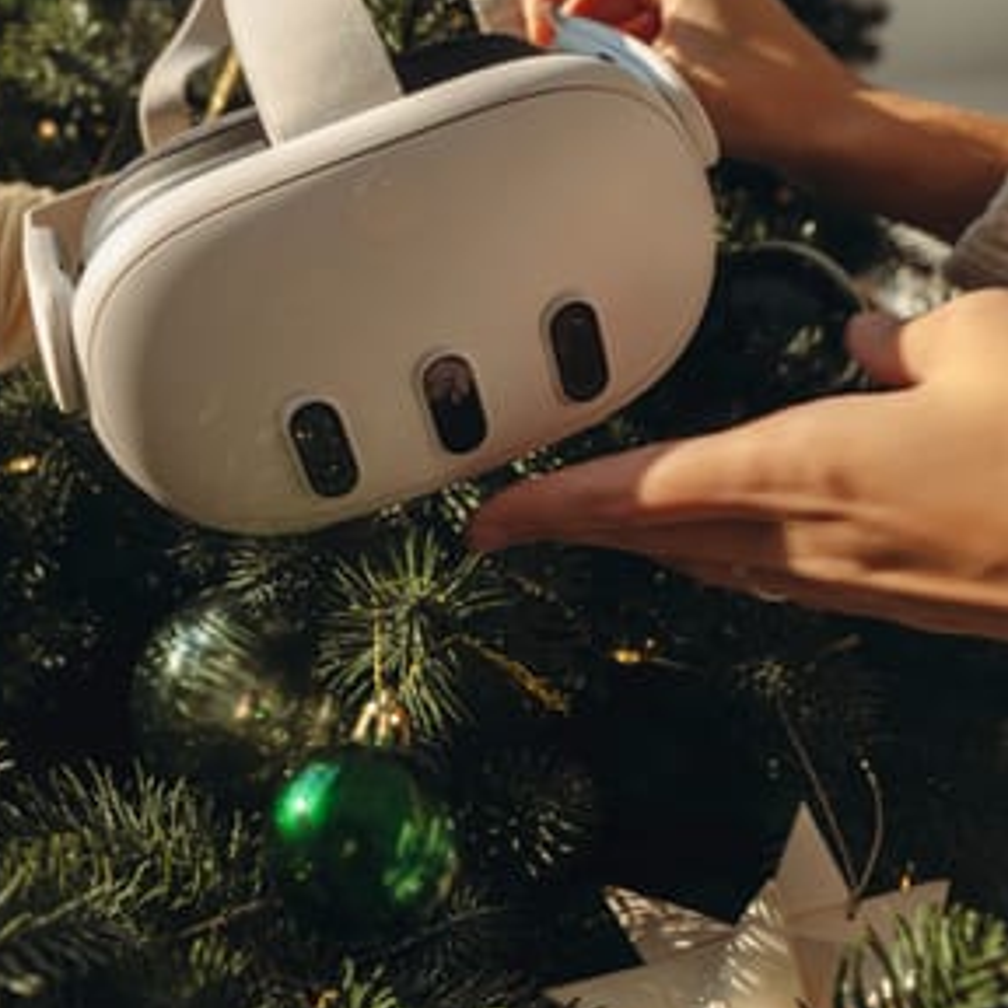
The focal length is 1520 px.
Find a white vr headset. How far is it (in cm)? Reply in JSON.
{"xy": [369, 239], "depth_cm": 38.4}
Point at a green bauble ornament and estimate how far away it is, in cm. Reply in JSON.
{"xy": [229, 698], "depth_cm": 42.4}
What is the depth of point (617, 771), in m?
0.48
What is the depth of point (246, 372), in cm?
39.3
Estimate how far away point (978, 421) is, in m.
0.38
